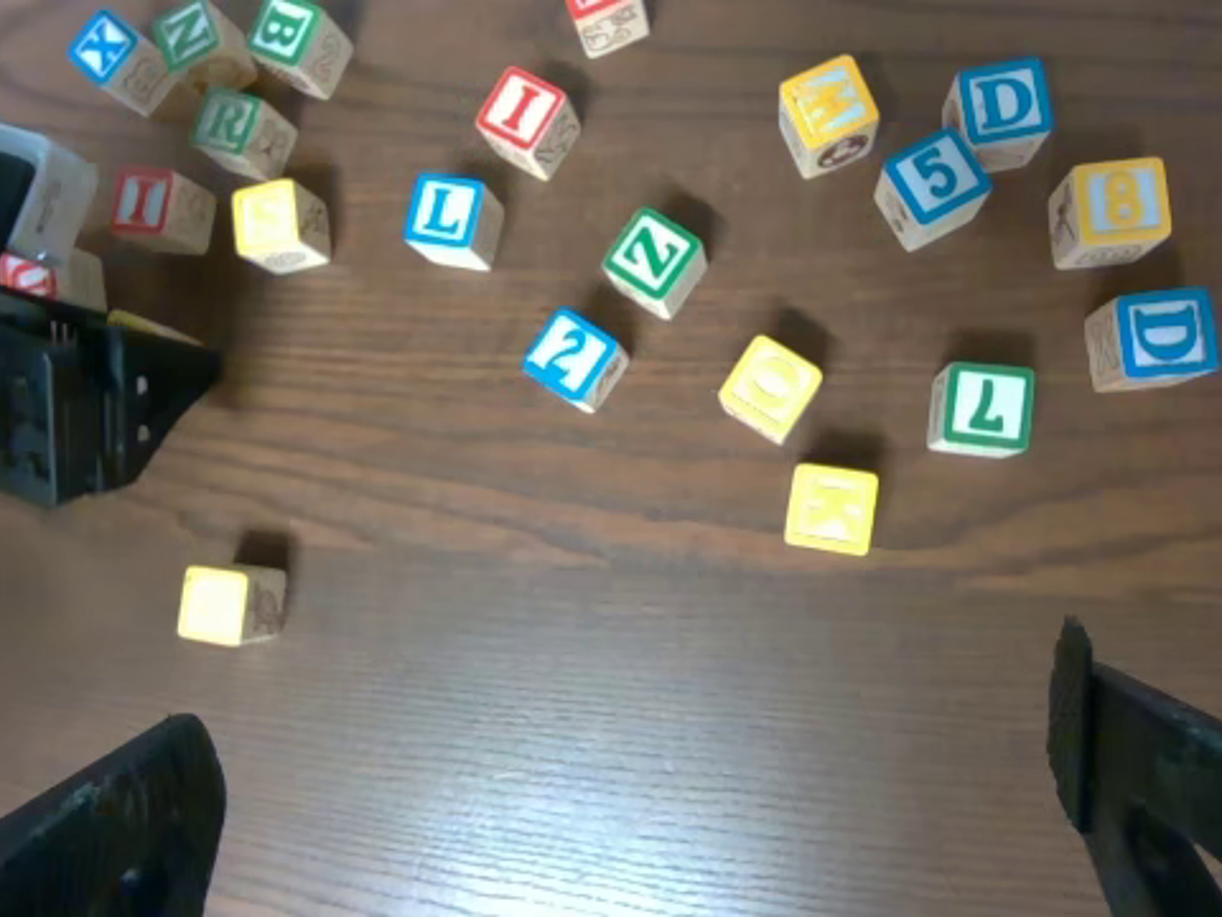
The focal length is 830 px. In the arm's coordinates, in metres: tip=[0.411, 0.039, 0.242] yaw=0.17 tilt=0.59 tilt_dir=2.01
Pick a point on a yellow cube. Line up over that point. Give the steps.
Yellow cube: at (772, 385)
Spot straight below the gripper: (717, 625)
Gap right in the picture ≈ 0.023 m
Gap up in the picture ≈ 0.092 m
Picture right, in the arm's axes = (cos(yaw), sin(yaw)) = (cos(0.17), sin(0.17)) = (0.986, 0.169)
Picture up, in the arm's axes = (-sin(yaw), cos(yaw)) = (-0.169, 0.986)
Move = gap right * picture right + gap up * picture up = 0.023 * (0.986, 0.169) + 0.092 * (-0.169, 0.986) = (0.007, 0.095) m
Target = tip + move = (0.411, 0.039) + (0.007, 0.095) = (0.418, 0.134) m
Distance to move = sqrt(0.007^2 + 0.095^2) = 0.095 m
Lined up before moving (within 0.02 m)? 0.095 >= 0.02, so no
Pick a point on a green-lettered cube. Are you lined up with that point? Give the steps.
Green-lettered cube: at (981, 416)
Spot straight below the gripper: (717, 625)
Gap right in the picture ≈ 0.098 m
Gap up in the picture ≈ 0.079 m
Picture right, in the arm's axes = (cos(yaw), sin(yaw)) = (cos(0.17), sin(0.17)) = (0.986, 0.169)
Picture up, in the arm's axes = (-sin(yaw), cos(yaw)) = (-0.169, 0.986)
Move = gap right * picture right + gap up * picture up = 0.098 * (0.986, 0.169) + 0.079 * (-0.169, 0.986) = (0.083, 0.094) m
Target = tip + move = (0.411, 0.039) + (0.083, 0.094) = (0.494, 0.133) m
Distance to move = sqrt(0.083^2 + 0.094^2) = 0.125 m
Lined up (within 0.02 m)? 0.125 >= 0.02, so no
